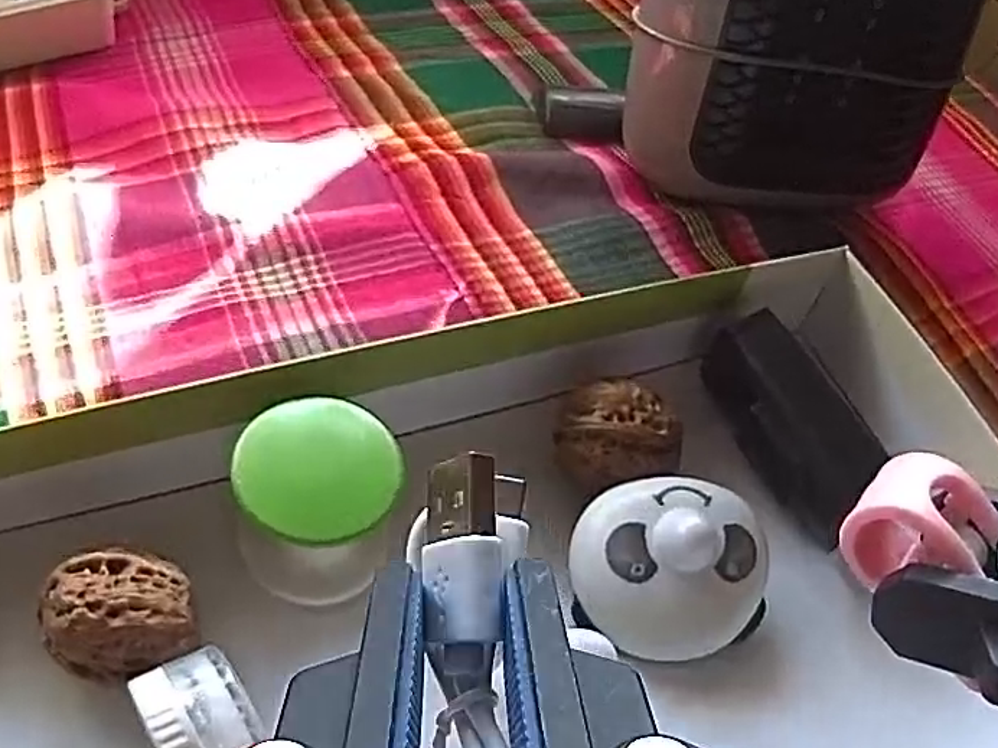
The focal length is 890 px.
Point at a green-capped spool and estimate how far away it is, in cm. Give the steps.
Location: (316, 464)
Edge pixels: (231, 471), (404, 471)
Size in pixels = 404 - 231 = 173 px
Real size ≈ 3.3 cm
Depth = focal length * real size / size in pixels = 890 * 3.3 / 173 = 17.0 cm
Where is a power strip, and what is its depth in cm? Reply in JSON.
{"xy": [36, 3], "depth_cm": 28.2}
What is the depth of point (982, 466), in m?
0.198
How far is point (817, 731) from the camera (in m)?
0.177
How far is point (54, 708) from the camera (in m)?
0.157
